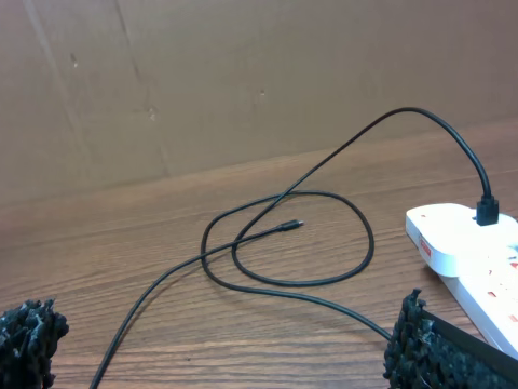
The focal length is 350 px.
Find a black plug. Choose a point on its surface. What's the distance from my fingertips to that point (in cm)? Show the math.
Where the fingertips would meet: pixel (225, 321), depth ≈ 9.5 cm
Black plug: pixel (487, 205), depth ≈ 26.8 cm
Forward = object depth - fingertip depth = 26.8 - 9.5 = 17.3 cm
Right of the fingertips ≈ 20.1 cm
Down from the fingertips ≈ -2.5 cm
Straight-line distance = √(forward² + right² + down²) = √(17.3² + 20.1² + (-2.5)²) = 26.6 cm
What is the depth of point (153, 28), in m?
0.539
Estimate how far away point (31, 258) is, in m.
0.493
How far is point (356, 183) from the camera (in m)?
0.480
